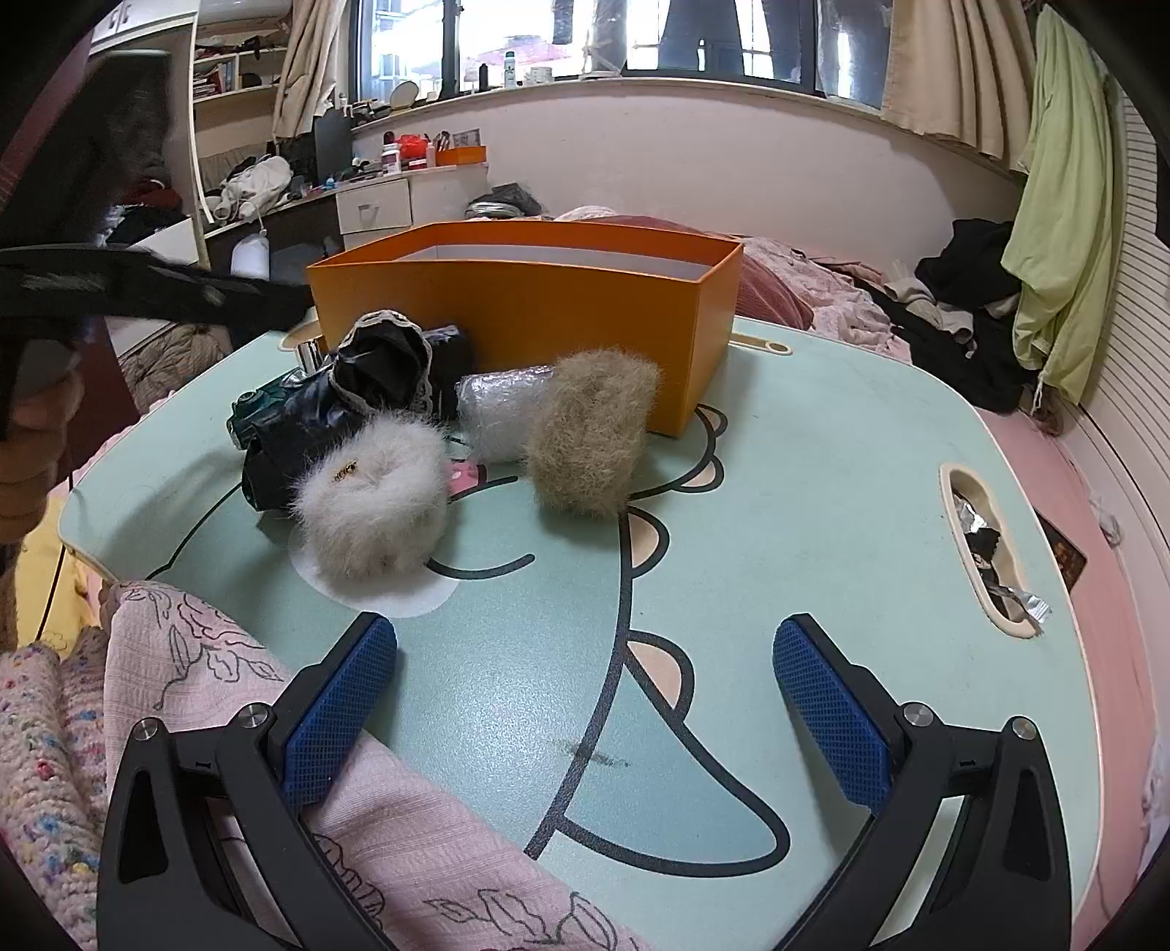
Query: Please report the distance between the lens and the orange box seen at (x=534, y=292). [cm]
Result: 16.9 centimeters.
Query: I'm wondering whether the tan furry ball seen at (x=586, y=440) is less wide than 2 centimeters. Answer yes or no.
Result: No.
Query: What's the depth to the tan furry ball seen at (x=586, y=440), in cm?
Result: 13.3 centimeters.
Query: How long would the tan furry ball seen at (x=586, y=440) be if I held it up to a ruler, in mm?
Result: 55 millimeters.
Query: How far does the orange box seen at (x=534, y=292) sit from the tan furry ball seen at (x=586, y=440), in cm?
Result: 7.8 centimeters.
